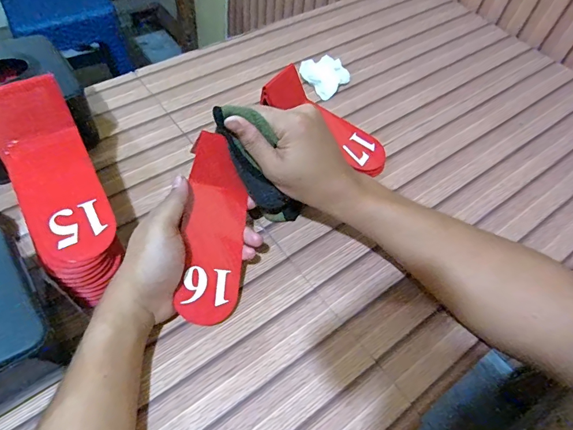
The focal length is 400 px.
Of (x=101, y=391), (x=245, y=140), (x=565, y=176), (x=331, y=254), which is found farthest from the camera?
(x=565, y=176)

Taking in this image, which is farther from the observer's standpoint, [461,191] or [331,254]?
[461,191]

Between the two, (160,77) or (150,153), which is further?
(160,77)

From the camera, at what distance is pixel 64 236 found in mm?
327

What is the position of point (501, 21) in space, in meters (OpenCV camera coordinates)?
(0.370, -0.334, 0.704)

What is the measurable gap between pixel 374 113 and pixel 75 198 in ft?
1.242

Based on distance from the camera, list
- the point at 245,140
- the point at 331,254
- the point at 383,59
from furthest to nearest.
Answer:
the point at 383,59
the point at 331,254
the point at 245,140

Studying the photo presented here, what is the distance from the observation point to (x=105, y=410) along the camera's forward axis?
266 mm

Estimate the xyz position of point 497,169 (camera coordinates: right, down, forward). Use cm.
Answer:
(26.3, -5.6, 50.8)

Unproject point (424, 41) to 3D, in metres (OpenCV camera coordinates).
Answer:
(0.224, -0.282, 0.656)

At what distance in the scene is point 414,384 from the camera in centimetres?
34.4

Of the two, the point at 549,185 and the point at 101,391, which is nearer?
the point at 101,391

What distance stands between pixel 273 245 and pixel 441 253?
0.528 feet

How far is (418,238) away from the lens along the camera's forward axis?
1.171 ft

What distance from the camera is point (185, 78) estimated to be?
1.826ft

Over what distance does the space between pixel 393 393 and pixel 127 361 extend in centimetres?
21.8

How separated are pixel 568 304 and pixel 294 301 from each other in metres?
0.222

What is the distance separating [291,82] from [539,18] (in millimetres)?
456

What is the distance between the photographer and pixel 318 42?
0.625m

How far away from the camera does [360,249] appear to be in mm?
419

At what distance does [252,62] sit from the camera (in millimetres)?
589

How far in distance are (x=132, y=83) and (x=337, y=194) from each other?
347 millimetres

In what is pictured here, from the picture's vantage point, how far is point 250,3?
4.104ft
